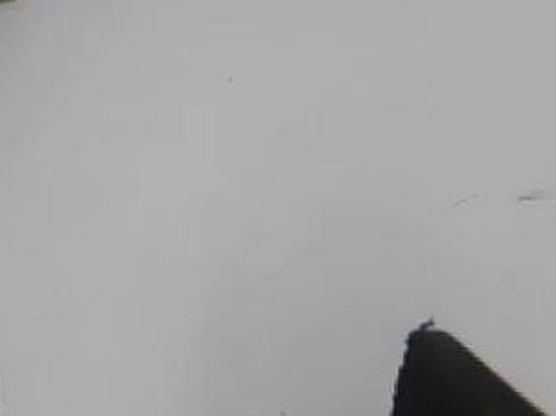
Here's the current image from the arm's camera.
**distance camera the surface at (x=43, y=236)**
0.388 m

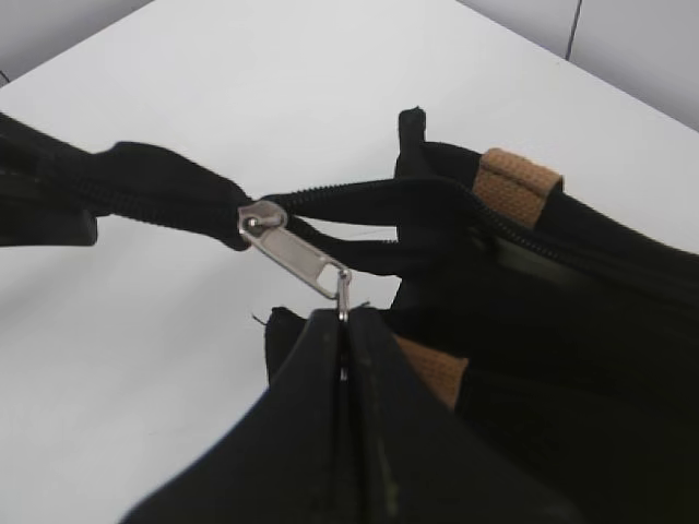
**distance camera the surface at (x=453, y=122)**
0.436 m

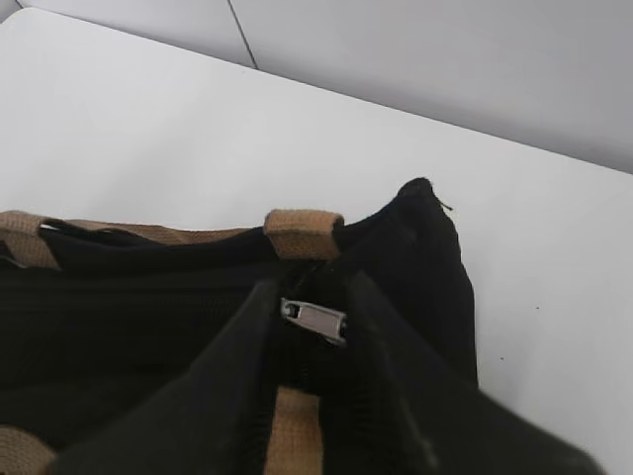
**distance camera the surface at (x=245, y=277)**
0.156 m

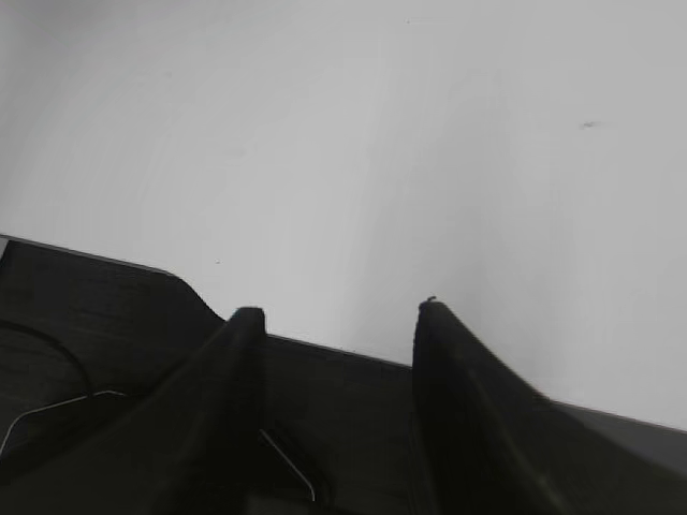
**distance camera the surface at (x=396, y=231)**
0.353 m

